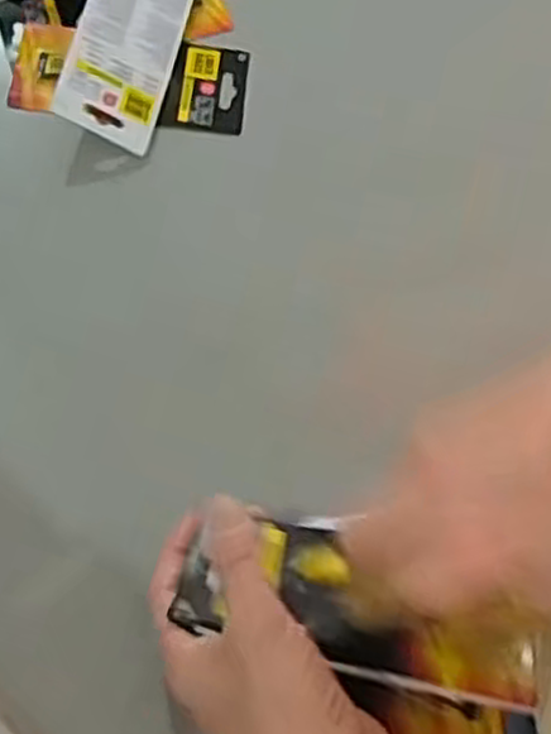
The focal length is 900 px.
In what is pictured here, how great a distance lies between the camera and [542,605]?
1.230 feet

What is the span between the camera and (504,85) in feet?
2.227

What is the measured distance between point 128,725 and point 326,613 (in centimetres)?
13.7

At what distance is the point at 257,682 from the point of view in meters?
0.387

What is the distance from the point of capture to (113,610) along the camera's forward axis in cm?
49.7

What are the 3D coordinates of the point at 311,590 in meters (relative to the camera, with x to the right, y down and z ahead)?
(0.014, 0.100, 0.437)

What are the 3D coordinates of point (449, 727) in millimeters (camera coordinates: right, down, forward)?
(73, 156, 437)

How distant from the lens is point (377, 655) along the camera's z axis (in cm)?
42.1

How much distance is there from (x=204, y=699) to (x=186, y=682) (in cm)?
1.1

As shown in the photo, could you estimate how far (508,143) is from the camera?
2.260 ft

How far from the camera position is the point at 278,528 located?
47.2cm

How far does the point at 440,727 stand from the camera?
1.428 feet

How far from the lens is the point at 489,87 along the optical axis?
67.9cm

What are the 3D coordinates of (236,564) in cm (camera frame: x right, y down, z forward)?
(-1.8, 8.3, 40.4)
